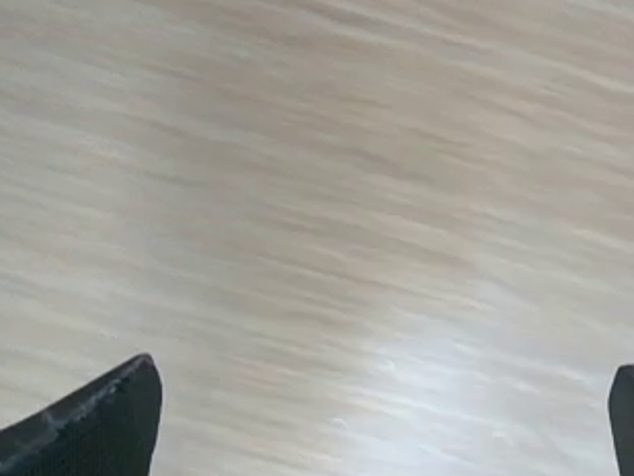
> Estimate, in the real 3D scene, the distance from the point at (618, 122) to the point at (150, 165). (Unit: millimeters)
227 millimeters
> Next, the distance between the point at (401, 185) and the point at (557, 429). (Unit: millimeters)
144 millimeters
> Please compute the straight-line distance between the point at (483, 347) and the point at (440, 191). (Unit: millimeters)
79 millimeters
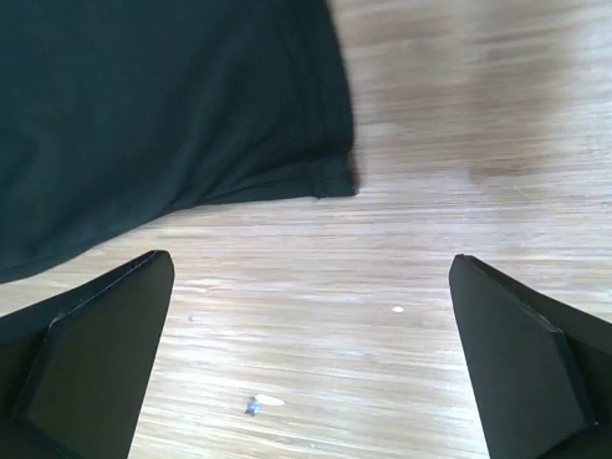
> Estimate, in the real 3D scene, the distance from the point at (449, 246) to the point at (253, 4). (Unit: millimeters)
115 millimeters
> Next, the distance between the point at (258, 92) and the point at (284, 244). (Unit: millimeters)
68 millimeters
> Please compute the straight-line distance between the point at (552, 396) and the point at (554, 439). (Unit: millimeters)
7 millimeters
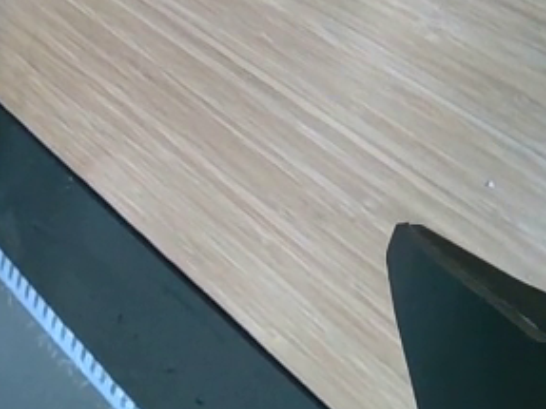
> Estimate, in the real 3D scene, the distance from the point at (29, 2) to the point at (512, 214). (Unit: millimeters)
316 millimeters
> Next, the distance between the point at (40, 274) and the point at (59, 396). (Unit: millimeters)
92 millimeters
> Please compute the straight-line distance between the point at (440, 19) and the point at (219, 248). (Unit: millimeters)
172 millimeters
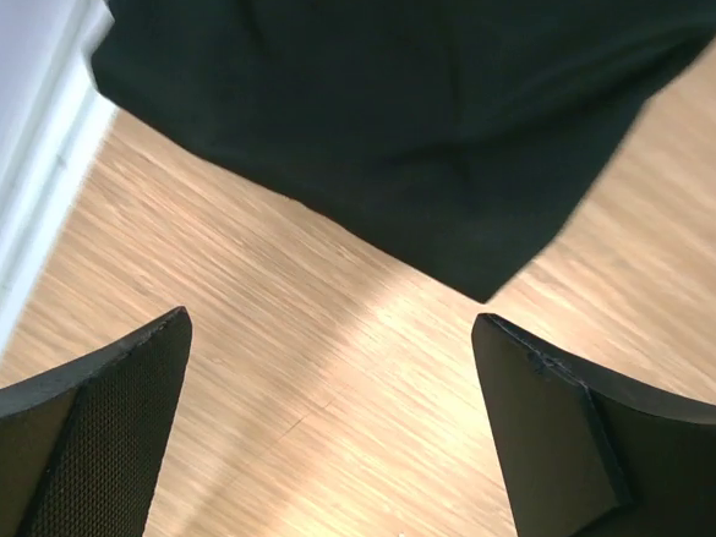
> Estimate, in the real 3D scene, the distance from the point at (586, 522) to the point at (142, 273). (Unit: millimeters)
262 millimeters
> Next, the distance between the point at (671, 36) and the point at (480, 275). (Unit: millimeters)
137 millimeters
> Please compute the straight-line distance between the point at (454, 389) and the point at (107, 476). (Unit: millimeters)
216 millimeters
